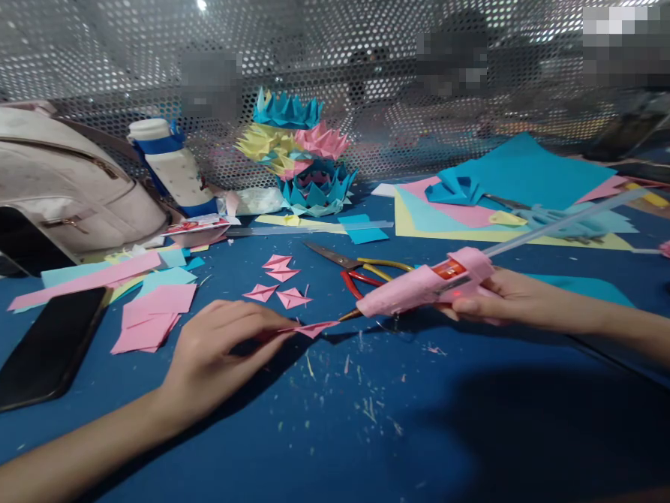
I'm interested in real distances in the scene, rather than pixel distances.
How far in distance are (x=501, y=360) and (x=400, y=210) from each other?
31.6cm

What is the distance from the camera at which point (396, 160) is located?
2.006 feet

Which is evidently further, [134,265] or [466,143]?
[466,143]

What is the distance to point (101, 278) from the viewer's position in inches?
11.73

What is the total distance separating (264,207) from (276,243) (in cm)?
12.6

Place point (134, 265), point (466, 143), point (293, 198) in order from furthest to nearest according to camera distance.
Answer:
point (466, 143) > point (293, 198) > point (134, 265)

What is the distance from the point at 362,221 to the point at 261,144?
24.3 centimetres

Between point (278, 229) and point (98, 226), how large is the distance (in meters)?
0.28

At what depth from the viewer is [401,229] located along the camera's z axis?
1.346ft

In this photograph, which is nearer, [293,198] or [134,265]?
[134,265]

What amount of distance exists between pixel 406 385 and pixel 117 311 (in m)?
0.35

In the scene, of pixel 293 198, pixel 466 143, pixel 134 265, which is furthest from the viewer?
pixel 466 143

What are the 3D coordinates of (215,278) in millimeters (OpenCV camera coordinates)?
(-173, 51, 316)

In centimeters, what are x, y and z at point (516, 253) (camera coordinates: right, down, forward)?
(24.3, 0.2, 35.9)

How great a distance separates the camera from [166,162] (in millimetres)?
342

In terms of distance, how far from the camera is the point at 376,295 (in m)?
0.19

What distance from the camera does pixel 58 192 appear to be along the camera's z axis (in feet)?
0.85

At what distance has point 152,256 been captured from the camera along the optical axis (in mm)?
331

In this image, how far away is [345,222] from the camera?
0.43 metres

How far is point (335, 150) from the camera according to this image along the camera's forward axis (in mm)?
392

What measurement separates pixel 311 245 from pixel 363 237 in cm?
8.7

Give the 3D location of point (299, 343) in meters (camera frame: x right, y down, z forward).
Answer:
(-0.039, 0.128, 0.250)
